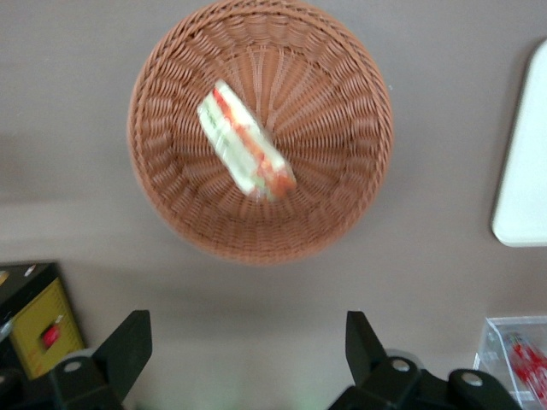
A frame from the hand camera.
At which pixel can you see the basket, and how far away, in centimeters? Don't guess: give missing if it isn't shown. -> (161,170), 39.9 cm
How far from the camera would you say the surface at (199,133) is, in centimeters? Leave out the unit. -> 40.2
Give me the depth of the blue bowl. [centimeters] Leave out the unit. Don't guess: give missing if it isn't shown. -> missing
Is the distance from the camera to the surface at (527,293) smaller than the distance from the camera to the sandwich? True or false? Don't guess: give missing if it isn't shown. -> False
